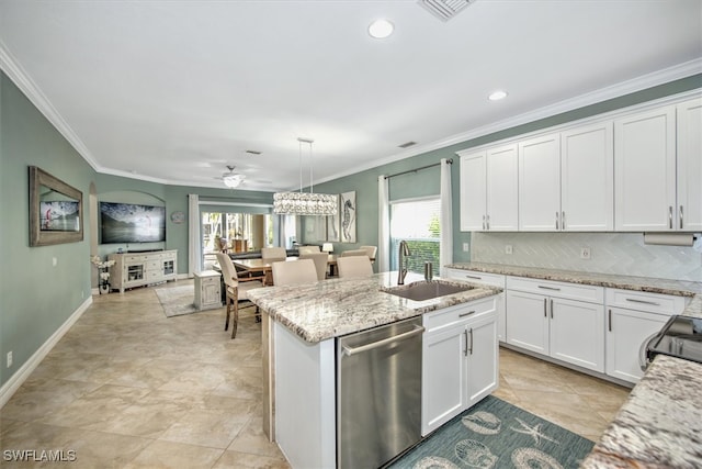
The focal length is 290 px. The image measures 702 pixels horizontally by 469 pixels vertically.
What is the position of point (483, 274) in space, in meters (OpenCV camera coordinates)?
(1.48, 0.44, 3.24)

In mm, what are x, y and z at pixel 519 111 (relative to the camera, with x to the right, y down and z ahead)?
(1897, -1384, 3258)

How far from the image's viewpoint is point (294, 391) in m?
1.52

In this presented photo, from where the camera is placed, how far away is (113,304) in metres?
5.29

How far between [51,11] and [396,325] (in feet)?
8.96

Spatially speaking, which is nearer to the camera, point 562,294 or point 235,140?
point 562,294

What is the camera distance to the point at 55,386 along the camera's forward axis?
2.50 meters

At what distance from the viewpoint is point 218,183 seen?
26.7ft

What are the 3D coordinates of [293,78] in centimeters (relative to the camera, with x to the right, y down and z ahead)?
(-50, -134, 249)

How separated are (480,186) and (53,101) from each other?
4.70m

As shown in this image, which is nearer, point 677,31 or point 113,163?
point 677,31

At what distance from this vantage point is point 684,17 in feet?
6.04

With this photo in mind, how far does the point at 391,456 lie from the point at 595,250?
9.09 ft

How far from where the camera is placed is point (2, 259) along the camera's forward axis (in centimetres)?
229

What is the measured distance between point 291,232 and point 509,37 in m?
8.29

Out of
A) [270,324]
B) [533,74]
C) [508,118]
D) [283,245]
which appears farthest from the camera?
[283,245]

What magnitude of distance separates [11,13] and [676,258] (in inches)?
200

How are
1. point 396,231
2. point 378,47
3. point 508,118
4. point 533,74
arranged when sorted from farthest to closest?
point 396,231 > point 508,118 > point 533,74 > point 378,47

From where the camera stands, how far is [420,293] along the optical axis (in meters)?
2.41

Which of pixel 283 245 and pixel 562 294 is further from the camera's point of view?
pixel 283 245

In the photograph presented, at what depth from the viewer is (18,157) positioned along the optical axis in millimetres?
2545

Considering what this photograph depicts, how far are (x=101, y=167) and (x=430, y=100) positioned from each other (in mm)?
6698

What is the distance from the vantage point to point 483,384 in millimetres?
2107
